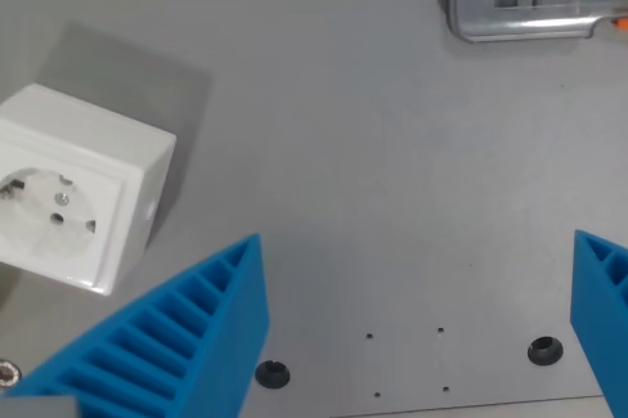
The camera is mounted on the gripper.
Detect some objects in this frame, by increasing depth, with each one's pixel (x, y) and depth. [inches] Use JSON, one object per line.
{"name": "white power socket", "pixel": [81, 183], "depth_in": 11.7}
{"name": "metal screw", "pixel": [10, 374], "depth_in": 15.6}

